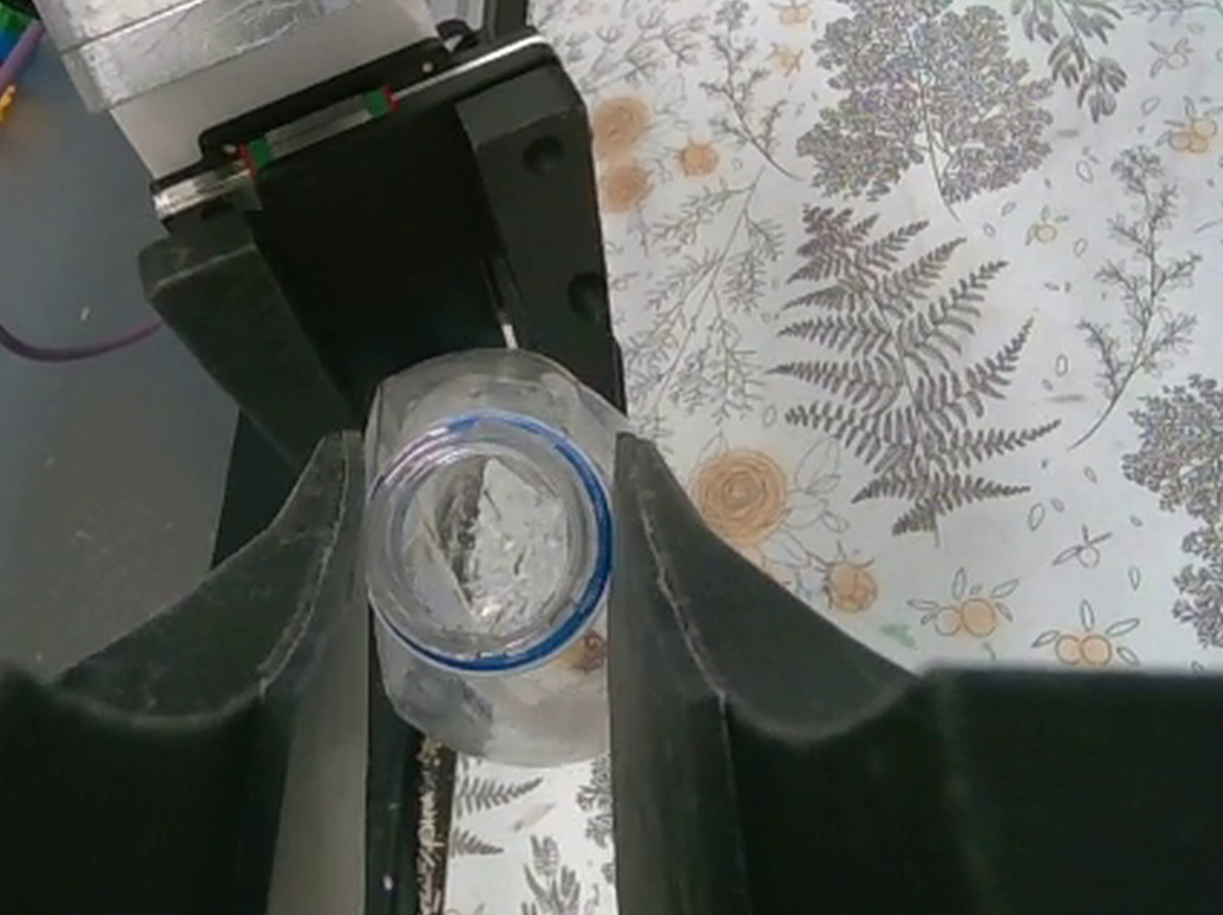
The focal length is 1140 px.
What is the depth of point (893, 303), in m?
0.456
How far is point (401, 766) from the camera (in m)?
0.452
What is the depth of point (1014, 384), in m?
0.418
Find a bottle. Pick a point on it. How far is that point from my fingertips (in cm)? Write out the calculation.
Where the fingertips would meet: at (505, 460), depth: about 14.9 cm
Bottle: at (493, 447), depth: about 14.1 cm
Ahead = object depth - fingertip depth = 14.1 - 14.9 = -0.8 cm
Right of the fingertips: about -0.1 cm
Down from the fingertips: about -0.3 cm
Straight-line distance = sqrt(ahead^2 + right^2 + down^2) = sqrt((-0.8)^2 + (-0.1)^2 + (-0.3)^2) = 0.9 cm
